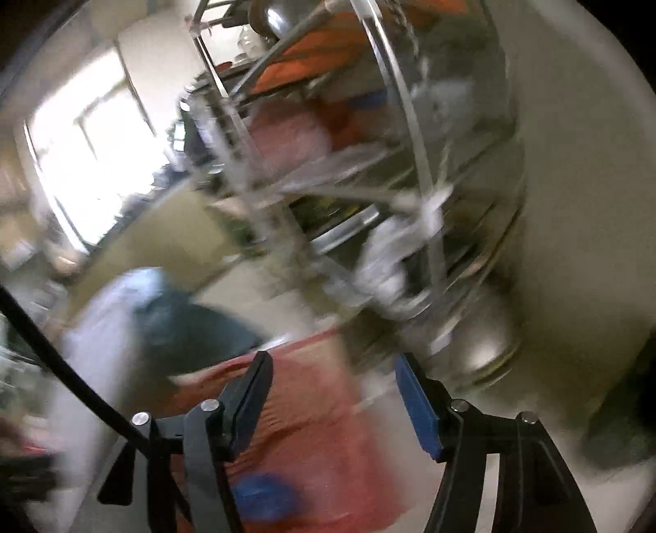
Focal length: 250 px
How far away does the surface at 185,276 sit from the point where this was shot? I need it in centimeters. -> The camera is 154.3 cm from the surface at 185,276.
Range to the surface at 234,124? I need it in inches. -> 13.2 in.
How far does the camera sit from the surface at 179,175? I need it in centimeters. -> Maybe 126.8 cm.
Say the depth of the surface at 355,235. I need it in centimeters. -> Its depth is about 53.5 cm.
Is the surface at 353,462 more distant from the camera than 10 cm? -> Yes
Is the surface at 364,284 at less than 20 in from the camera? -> Yes
